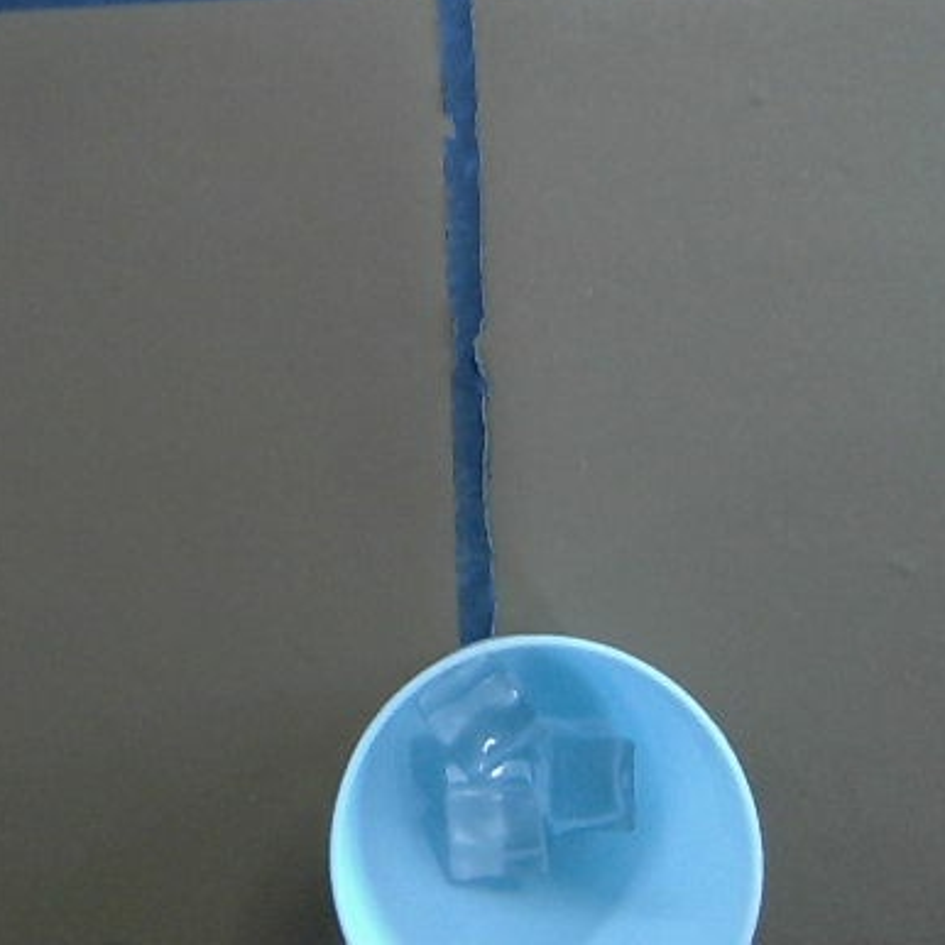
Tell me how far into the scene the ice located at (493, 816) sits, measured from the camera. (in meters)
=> 0.277
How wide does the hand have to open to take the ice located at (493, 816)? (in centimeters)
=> 2.3
